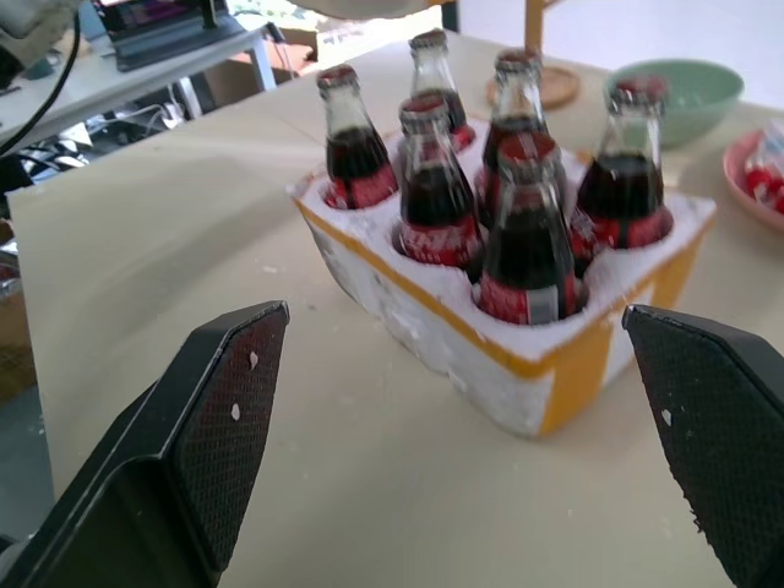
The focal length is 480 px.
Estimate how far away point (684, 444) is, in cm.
8.0
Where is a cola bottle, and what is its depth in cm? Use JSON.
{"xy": [360, 172], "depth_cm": 34.3}
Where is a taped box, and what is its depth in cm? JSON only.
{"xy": [532, 376], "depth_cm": 24.3}
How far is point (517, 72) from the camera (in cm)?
28.6
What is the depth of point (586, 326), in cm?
24.0
